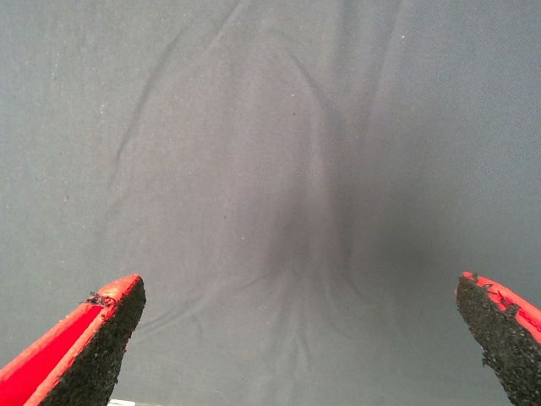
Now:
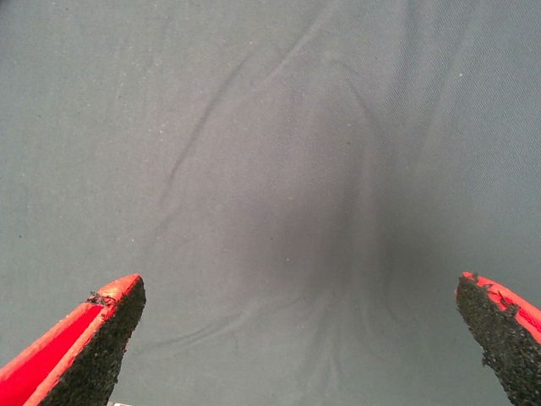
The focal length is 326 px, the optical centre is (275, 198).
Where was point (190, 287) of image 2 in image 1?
[147, 271]
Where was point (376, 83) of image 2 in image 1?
[317, 50]
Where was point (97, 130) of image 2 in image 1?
[36, 114]
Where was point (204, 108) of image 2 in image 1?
[143, 86]
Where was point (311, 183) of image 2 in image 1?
[260, 158]
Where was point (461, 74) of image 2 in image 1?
[403, 35]
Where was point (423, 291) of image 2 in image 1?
[385, 264]
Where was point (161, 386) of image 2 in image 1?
[128, 376]
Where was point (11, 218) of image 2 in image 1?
out of view
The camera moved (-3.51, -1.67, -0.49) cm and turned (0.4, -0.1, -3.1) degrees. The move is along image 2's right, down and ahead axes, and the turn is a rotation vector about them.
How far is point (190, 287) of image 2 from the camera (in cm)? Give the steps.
Same point in image 1: (147, 271)
Lens distortion: small
With the camera's turn undone = (147, 271) rotated by (-0.4, 0.1, 3.1) degrees = (144, 266)
Parallax in x = 144 - 190 = -46 px
Pixels from centre = 144 - 275 = -131 px
Depth = (focal length × move right - pixels from centre × move ahead) / parallax = (326 × (-3.51) - (-131) × (-0.49)) / (-46) = (-1144.26 - 64.19) / (-46) = -1208.45 / (-46) = 26.3 cm
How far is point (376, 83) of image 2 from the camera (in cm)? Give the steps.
Same point in image 1: (317, 50)
Lens distortion: small
With the camera's turn undone = (317, 50) rotated by (-0.4, 0.1, 3.1) degrees = (325, 55)
Parallax in x = 325 - 376 = -51 px
Pixels from centre = 325 - 275 = 50 px
Depth = (focal length × move right - pixels from centre × move ahead) / parallax = (326 × (-3.51) - 50 × (-0.49)) / (-51) = (-1144.26 - (-24.5)) / (-51) = -1119.76 / (-51) = 22.0 cm
